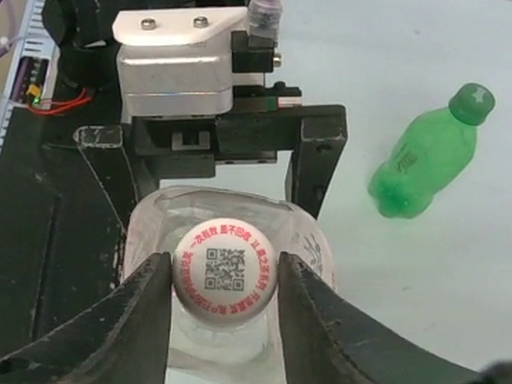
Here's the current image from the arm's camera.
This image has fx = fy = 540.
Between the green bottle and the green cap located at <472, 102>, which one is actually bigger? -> the green bottle
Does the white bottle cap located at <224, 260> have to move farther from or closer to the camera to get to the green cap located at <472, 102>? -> farther
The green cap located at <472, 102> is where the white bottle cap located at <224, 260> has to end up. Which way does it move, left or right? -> right
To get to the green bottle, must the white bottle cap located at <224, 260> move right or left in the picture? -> right
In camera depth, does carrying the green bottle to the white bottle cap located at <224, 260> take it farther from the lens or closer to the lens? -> closer
